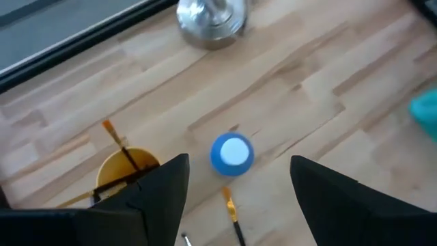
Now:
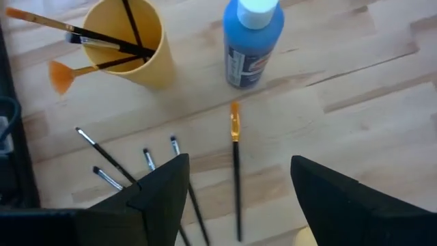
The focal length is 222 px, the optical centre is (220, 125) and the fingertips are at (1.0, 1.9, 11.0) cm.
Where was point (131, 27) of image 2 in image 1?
[130, 163]
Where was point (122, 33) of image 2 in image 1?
[124, 169]
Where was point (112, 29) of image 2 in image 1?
[117, 171]
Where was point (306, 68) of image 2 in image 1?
[271, 144]
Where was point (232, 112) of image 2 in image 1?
[226, 198]
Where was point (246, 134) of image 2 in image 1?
[241, 212]
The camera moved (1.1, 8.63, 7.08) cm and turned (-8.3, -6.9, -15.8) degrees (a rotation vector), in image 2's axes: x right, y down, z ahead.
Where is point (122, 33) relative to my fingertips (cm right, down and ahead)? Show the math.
In image 1: (124, 169)
Lens distortion: small
Corrected for the turn = (124, 169) rotated by (8.3, 6.9, 15.8) degrees = (151, 113)
Disparity in y = 113 − 33 = 80 px
Pixels from centre = 113 − 125 = -12 px
Depth = (focal length × move down − pixels from centre × move ahead) / disparity = (222 × 8.63 − (-12) × 7.08) / 80 = (1915.86 − (-84.96)) / 80 = 2000.82 / 80 = 25.0 cm
Right of the camera ≈ -11.1 cm
Down from the camera ≈ -10.5 cm
Offset = (right, down, depth) − fingertips = (-11.1, -10.5, 25.0) − (1.0, 1.9, 11.0) = (-12.1, -12.4, 14.0) cm
Is that point where the fingertips would close? no
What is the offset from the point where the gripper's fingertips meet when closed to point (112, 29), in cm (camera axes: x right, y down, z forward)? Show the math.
In image 1: (117, 171)
Lens distortion: small
Corrected for the turn = (117, 171) rotated by (8.3, 6.9, 15.8) degrees = (145, 113)
Disparity in y = 113 − 29 = 84 px
Pixels from centre = 113 − 125 = -12 px
Depth = (focal length × move down − pixels from centre × move ahead) / disparity = (222 × 8.63 − (-12) × 7.08) / 84 = (1915.86 − (-84.96)) / 84 = 2000.82 / 84 = 23.8 cm
Right of the camera = (x − centre x) × depth / focal length = (112 − 220) × 23.8 / 222 = -11.6 cm
Down from the camera = (y − centre y) × depth / focal length = (29 − 125) × 23.8 / 222 = -10.3 cm
Offset = (right, down, depth) − fingertips = (-11.6, -10.3, 23.8) − (1.0, 1.9, 11.0) = (-12.6, -12.2, 12.8) cm
Is that point where the fingertips would close? no
